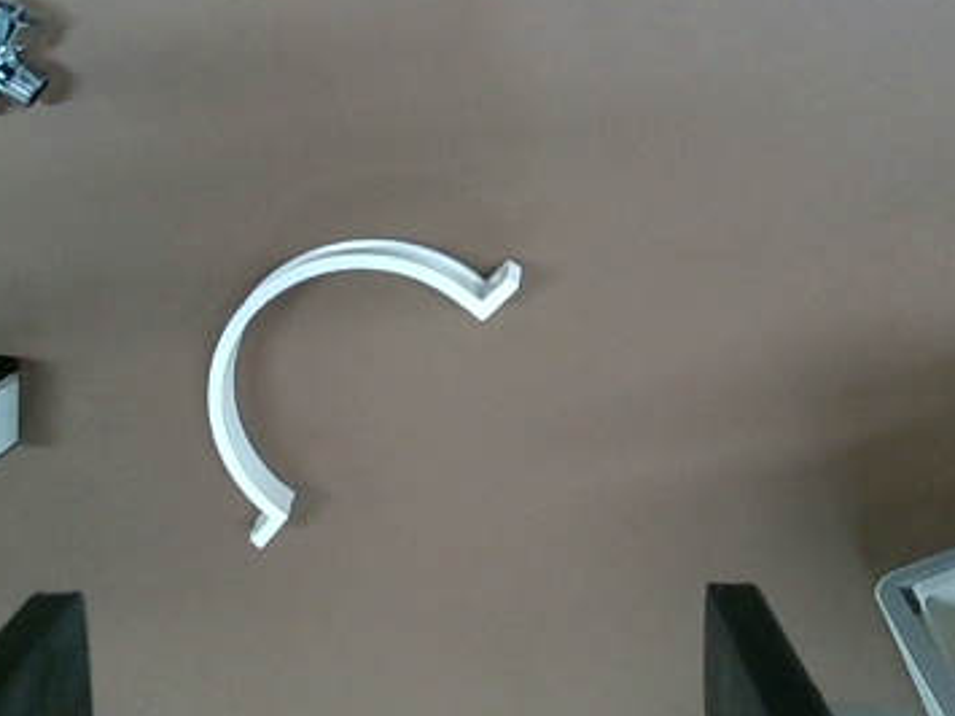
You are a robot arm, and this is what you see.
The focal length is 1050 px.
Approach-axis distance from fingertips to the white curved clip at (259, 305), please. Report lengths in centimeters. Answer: 34.2 centimeters or so.
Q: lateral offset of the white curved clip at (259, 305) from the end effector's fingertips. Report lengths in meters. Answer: From here, 0.092 meters left.
